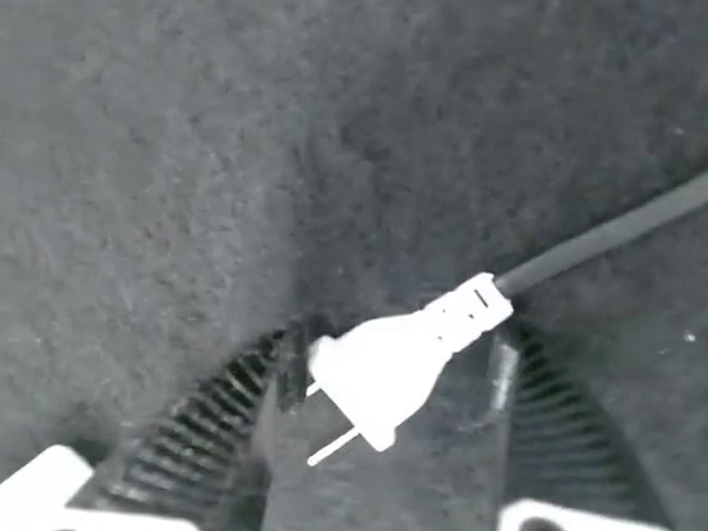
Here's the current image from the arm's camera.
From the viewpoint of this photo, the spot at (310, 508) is 13.5 cm away.
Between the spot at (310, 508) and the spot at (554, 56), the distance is 10.7 cm.
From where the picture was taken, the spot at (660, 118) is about 9.0 cm away.
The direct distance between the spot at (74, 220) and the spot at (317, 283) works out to 4.7 cm.
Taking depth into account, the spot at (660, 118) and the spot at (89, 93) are 9.2 cm apart.
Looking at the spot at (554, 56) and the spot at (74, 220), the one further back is the spot at (74, 220).
